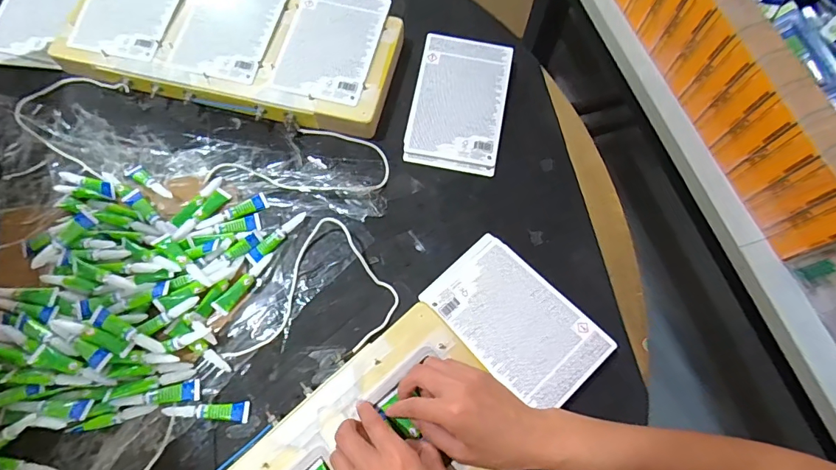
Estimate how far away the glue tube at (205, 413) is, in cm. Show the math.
Endpoints: (161, 412), (250, 406)
True size ≈ 9.2 cm
Size in pixels = √((250 − 161)² + (412 − 406)²) = 89 px
Focal length ≈ 440 px
Depth = focal length × true size / size in pixels = 440 × 9.2 / 89 = 45.5 cm
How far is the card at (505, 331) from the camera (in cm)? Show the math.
Endpoints: (451, 265), (582, 384)
True size ≈ 19.0 cm
Size in pixels = √((582 − 451)² + (384 − 265)²) = 177 px
Depth = focal length × true size / size in pixels = 440 × 19.0 / 177 = 47.2 cm
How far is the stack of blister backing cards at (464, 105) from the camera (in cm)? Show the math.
Endpoints: (470, 39), (446, 169)
True size ≈ 17.0 cm
Size in pixels = √((470 − 446)² + (169 − 39)²) = 132 px
Depth = focal length × true size / size in pixels = 440 × 17.0 / 132 = 56.7 cm
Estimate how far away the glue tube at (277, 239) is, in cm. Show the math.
Endpoints: (248, 262), (305, 212)
True size ≈ 8.8 cm
Size in pixels = √((305 − 248)² + (262 − 212)²) = 76 px
Depth = focal length × true size / size in pixels = 440 × 8.8 / 76 = 50.9 cm
